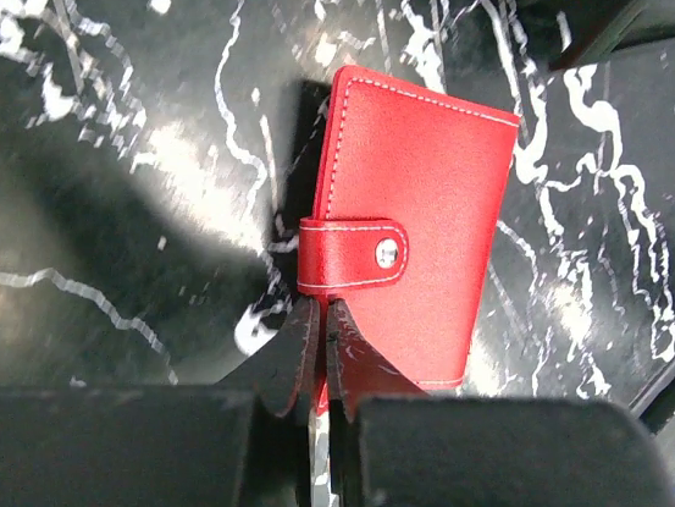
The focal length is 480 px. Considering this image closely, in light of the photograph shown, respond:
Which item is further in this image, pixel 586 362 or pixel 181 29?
pixel 586 362

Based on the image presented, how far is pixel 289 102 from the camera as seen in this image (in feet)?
0.47

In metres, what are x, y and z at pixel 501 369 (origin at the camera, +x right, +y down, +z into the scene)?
(0.075, 0.053, 0.219)

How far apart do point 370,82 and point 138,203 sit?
0.241ft

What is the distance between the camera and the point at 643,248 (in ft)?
0.83

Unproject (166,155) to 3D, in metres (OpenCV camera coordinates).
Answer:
(-0.047, -0.027, 0.130)

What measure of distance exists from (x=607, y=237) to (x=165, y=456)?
252 millimetres

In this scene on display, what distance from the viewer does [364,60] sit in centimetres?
15.2

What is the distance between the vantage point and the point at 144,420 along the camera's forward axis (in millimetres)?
32

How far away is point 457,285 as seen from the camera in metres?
0.17

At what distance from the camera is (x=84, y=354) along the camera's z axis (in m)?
0.13

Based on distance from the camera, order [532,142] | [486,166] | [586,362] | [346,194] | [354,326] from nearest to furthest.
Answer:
[354,326]
[346,194]
[486,166]
[532,142]
[586,362]

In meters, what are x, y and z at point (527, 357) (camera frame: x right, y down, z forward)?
(0.090, 0.049, 0.227)

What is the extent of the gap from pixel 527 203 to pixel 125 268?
15.9cm

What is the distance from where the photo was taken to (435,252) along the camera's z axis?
163 mm

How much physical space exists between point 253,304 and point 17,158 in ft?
0.25

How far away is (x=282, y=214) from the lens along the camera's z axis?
0.493 feet

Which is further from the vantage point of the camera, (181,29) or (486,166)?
(486,166)

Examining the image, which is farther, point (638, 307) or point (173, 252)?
point (638, 307)

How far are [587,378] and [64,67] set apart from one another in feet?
0.89

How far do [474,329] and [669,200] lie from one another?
0.15 m

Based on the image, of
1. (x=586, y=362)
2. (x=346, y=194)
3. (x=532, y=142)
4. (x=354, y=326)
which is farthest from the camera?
(x=586, y=362)

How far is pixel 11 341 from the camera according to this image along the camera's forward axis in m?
0.12
